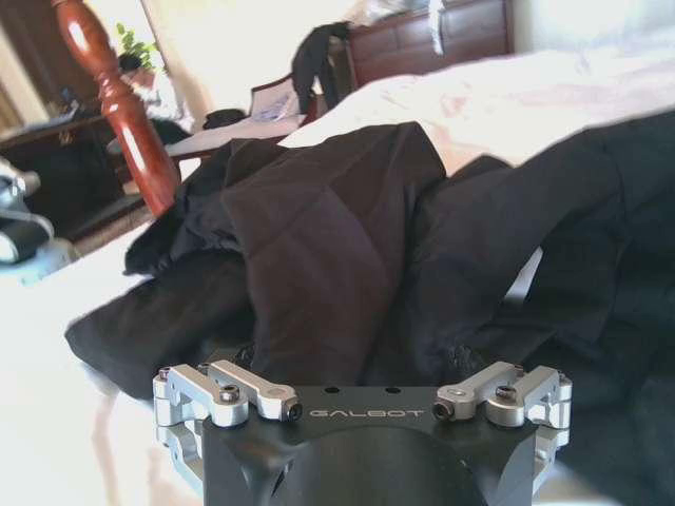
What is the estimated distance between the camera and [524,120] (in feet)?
2.399

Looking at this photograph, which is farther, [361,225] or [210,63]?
[210,63]

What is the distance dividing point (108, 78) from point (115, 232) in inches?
98.89

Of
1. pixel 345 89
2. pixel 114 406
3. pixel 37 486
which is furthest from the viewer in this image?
pixel 345 89

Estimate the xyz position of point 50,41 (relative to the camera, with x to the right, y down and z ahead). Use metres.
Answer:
(-2.891, -2.203, 4.190)

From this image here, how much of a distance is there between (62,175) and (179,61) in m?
1.911

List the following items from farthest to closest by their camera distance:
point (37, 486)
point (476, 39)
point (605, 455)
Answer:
point (476, 39) > point (37, 486) > point (605, 455)

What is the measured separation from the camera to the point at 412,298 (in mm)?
262

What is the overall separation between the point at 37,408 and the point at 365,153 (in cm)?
38.2

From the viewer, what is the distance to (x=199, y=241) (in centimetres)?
47.9

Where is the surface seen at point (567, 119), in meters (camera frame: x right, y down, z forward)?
(0.389, -0.227, 0.677)

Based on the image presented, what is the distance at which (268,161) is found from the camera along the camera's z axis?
1.370ft

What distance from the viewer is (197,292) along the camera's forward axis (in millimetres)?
408

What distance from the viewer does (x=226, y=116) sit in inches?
162.12

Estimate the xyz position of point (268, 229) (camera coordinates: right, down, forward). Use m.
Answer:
(-0.048, -0.020, 0.307)

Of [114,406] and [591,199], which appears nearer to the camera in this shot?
[591,199]

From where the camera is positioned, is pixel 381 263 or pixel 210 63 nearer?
pixel 381 263

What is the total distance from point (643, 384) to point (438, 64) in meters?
3.094

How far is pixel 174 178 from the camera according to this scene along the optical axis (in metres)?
0.970

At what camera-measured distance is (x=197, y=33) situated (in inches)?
158.81

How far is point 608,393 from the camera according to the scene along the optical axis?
24.6 centimetres

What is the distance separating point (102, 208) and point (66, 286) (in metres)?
3.247

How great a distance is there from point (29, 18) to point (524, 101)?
5085 millimetres
